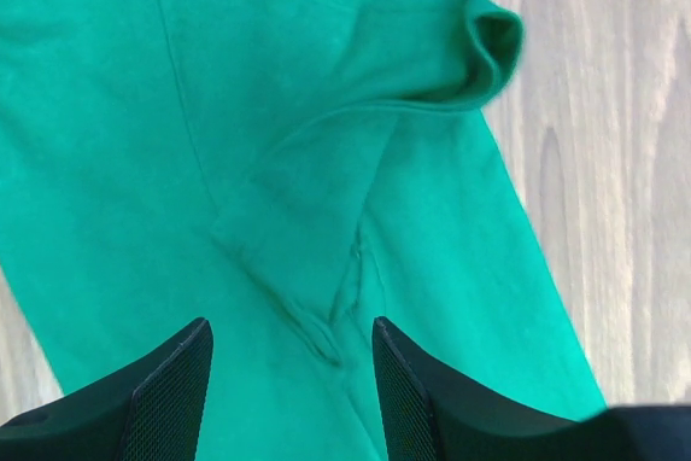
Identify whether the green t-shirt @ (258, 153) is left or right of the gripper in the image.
From what I can see, left.
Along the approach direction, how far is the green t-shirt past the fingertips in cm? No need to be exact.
Something like 10 centimeters.
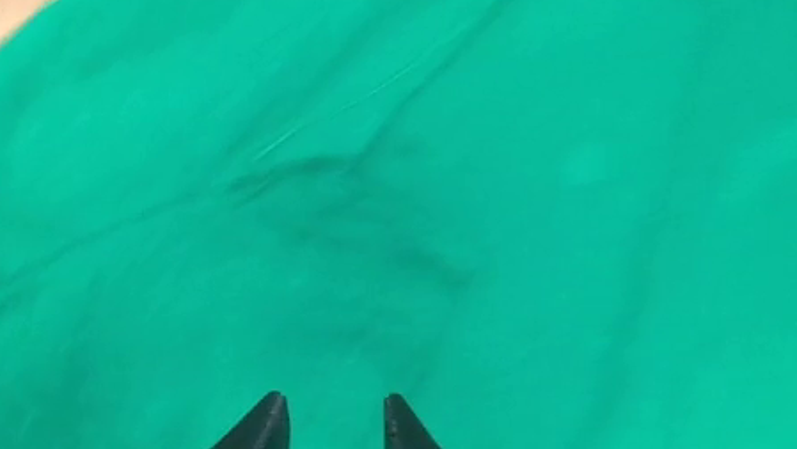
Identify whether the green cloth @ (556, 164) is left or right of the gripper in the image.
From what I can see, right.
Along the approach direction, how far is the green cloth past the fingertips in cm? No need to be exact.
Something like 13 centimeters.
